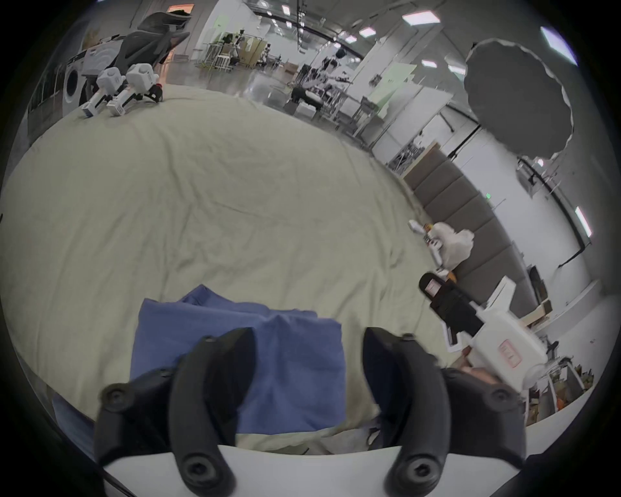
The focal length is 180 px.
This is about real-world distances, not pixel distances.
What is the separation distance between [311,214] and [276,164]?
7.04 inches

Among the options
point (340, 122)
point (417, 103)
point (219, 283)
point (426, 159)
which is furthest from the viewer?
point (340, 122)

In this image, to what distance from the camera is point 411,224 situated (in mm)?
680

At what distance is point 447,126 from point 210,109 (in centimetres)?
902.8

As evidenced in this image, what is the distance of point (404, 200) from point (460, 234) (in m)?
0.326

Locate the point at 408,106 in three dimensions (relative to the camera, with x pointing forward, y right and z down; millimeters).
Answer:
(2286, 1718, -2503)

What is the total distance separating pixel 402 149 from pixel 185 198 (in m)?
2.955

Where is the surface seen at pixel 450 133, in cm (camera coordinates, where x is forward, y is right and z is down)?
(525.9, 589.1, -488.5)

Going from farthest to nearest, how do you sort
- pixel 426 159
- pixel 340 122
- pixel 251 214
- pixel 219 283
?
1. pixel 340 122
2. pixel 426 159
3. pixel 251 214
4. pixel 219 283

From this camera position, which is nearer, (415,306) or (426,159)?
(415,306)

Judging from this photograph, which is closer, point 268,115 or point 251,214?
point 251,214

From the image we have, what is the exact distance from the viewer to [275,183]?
1.297ft

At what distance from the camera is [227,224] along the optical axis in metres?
0.277

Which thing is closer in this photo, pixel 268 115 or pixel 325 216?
pixel 325 216

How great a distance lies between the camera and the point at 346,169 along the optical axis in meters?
0.664

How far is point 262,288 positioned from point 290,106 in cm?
362.9

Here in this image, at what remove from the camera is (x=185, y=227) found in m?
0.234

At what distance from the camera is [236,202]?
310mm

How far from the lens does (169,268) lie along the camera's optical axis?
7.68 inches

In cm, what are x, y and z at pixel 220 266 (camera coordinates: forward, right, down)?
(23.6, -12.8, 2.5)

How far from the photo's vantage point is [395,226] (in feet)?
1.978

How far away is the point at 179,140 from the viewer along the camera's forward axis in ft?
1.041

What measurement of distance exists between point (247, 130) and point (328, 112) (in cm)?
406.8
